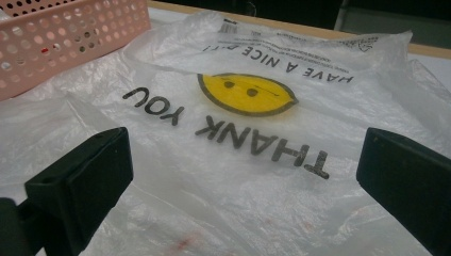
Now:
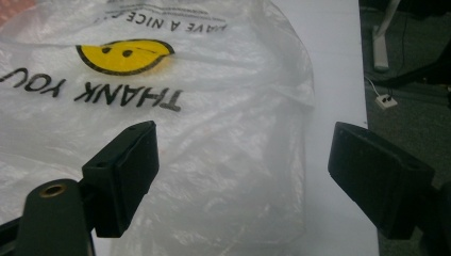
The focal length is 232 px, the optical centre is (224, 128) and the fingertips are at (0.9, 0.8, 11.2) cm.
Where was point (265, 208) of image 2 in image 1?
out of view
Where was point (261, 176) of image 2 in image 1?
out of view
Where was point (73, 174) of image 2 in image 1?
[210, 231]
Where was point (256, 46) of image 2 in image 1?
[394, 109]
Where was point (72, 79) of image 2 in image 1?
[191, 108]
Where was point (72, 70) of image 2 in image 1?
[191, 99]
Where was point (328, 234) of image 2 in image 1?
out of view
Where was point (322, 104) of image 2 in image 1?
out of view
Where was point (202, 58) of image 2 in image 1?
[330, 111]
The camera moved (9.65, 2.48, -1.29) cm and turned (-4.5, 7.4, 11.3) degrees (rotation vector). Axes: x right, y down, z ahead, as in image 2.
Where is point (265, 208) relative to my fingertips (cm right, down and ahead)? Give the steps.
Same point in image 1: out of view, so can't triangulate
Depth by eye: about 14.6 cm
Right of the camera = (x - centre x) * depth / focal length = (265 - 224) * 14.6 / 232 = 2.6 cm
Down from the camera = (y - centre y) * depth / focal length = (208 - 128) * 14.6 / 232 = 5.0 cm
From the fingertips = (right, down, depth) - fingertips = (2.6, 5.0, 14.6) - (0.9, 0.8, 11.2) = (1.7, 4.2, 3.4) cm
Between the fingers? no
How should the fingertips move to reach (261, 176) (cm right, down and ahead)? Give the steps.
Same point in image 1: out of view, so can't triangulate
Depth by eye: about 16.0 cm
Right of the camera = (x - centre x) * depth / focal length = (261 - 224) * 16.0 / 232 = 2.6 cm
Down from the camera = (y - centre y) * depth / focal length = (176 - 128) * 16.0 / 232 = 3.3 cm
From the fingertips = (right, down, depth) - fingertips = (2.6, 3.3, 16.0) - (0.9, 0.8, 11.2) = (1.7, 2.5, 4.8) cm
Between the fingers? no
